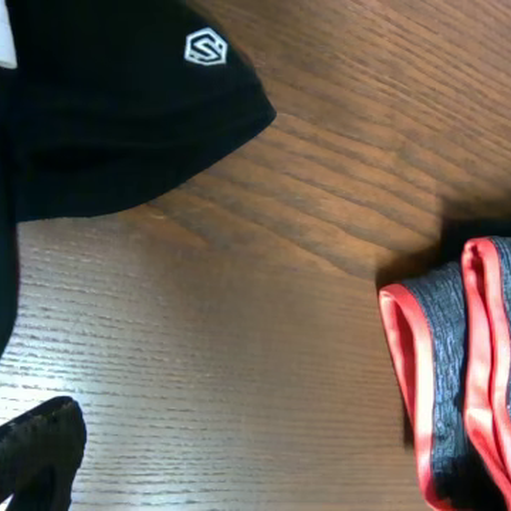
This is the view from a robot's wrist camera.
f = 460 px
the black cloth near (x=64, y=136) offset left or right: Left: 8.7cm.
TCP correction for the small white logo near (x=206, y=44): Left: 4.0cm, up: 6.7cm.
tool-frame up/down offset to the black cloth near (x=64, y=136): Up: 3.7cm.
